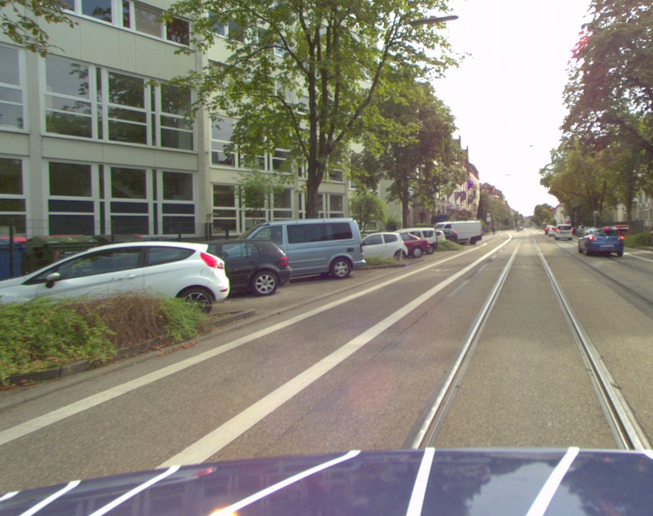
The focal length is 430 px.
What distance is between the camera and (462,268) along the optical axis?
1640cm

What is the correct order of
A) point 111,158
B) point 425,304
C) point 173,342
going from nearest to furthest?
point 173,342
point 425,304
point 111,158

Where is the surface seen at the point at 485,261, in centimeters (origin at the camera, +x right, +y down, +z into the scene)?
(769, 19, 1934)

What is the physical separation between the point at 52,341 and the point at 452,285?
874 cm

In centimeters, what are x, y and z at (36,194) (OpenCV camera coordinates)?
(-955, -227, 1752)

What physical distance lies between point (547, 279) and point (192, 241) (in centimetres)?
1510

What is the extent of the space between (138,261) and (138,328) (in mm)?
2569

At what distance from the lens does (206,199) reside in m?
21.8

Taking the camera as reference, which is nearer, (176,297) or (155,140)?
(176,297)

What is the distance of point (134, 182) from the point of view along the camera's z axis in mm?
23485

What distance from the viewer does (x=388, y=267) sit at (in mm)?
16993

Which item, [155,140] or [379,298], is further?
[155,140]

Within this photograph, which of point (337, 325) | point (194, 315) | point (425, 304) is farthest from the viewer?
point (425, 304)

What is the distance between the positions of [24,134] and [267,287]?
11.7m

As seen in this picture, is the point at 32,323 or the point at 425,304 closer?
the point at 32,323

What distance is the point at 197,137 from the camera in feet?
67.1

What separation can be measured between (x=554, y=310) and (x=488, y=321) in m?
1.57

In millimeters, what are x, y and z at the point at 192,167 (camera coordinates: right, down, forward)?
(-5502, -4017, 20451)

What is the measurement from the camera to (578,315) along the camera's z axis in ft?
22.7

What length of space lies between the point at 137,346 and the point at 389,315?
4058mm

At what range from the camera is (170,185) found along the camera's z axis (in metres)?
23.0

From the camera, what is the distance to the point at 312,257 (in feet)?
44.4

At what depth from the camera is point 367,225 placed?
35617mm
